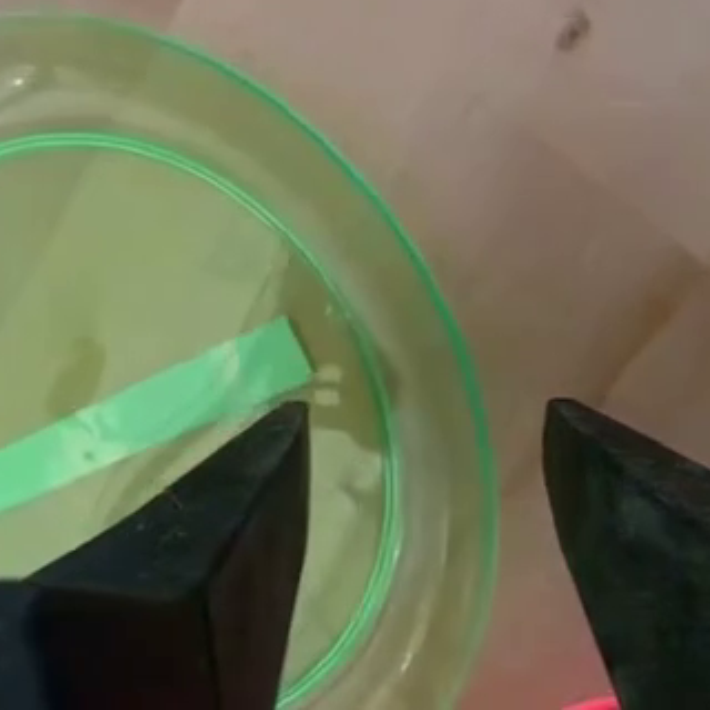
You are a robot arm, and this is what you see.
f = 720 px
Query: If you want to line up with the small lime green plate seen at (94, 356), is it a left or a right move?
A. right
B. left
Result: B. left
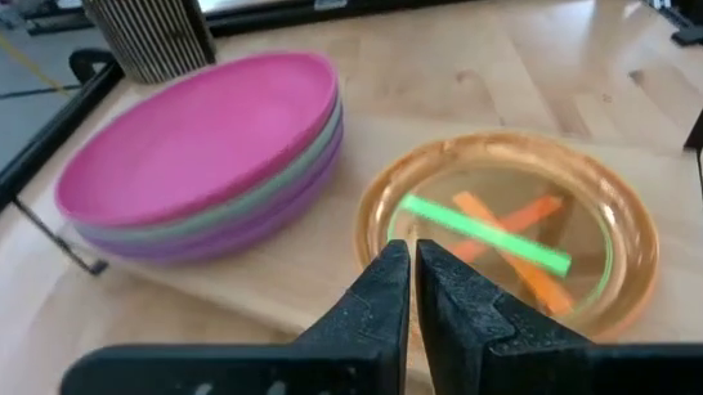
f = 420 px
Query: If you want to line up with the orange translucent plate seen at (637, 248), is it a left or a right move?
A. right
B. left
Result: A. right
